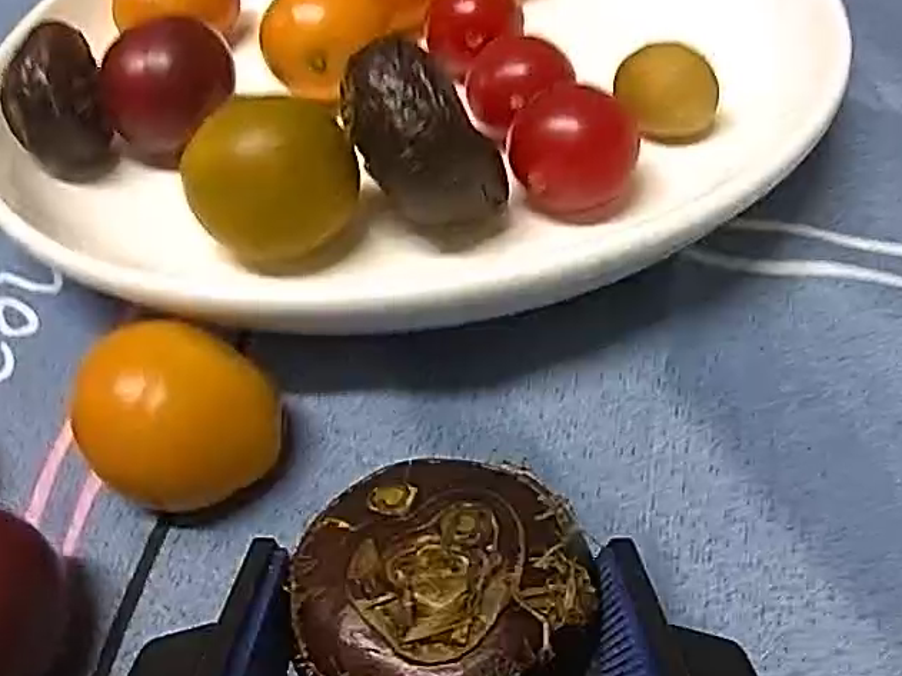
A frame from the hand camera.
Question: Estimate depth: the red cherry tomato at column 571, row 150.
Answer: 19.1 cm

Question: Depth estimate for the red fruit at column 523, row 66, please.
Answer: 21.2 cm

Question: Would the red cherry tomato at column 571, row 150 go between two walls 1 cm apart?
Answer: No

